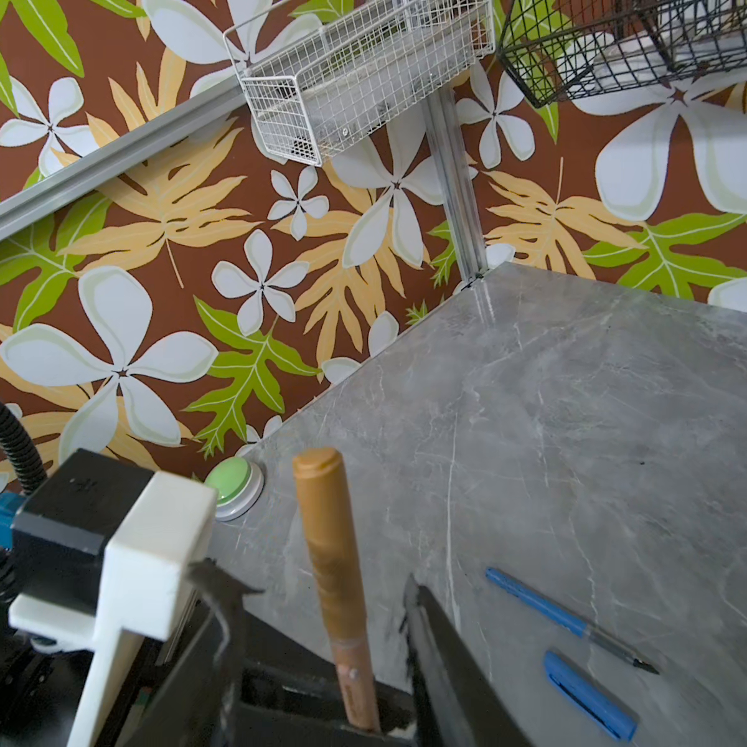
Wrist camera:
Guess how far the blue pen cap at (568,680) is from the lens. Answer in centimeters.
29.2
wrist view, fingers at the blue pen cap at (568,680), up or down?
down
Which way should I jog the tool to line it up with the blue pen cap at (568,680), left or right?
right
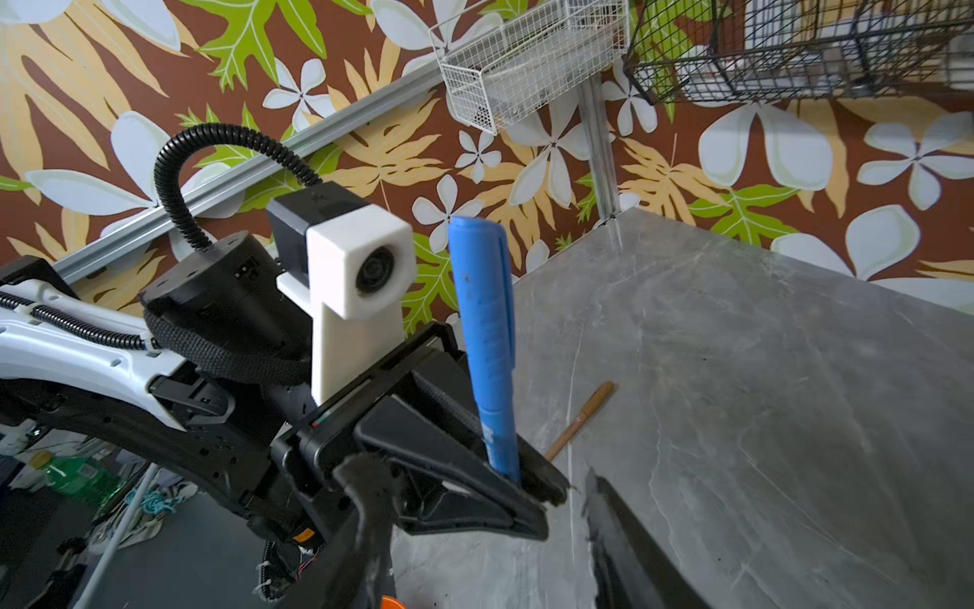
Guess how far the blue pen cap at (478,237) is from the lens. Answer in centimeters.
8.2
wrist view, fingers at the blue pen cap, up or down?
up
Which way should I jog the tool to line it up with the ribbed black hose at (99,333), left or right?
left
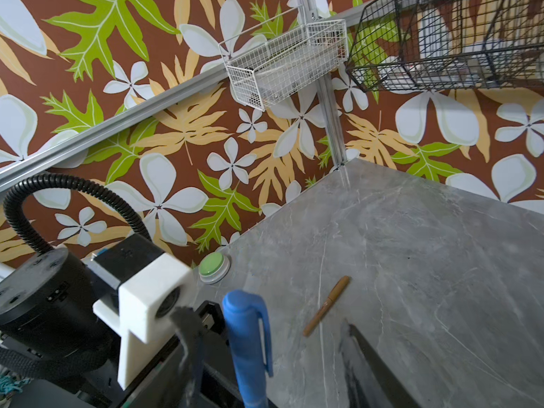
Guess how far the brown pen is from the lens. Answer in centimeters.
46.6
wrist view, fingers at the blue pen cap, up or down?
up
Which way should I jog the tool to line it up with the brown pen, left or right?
right
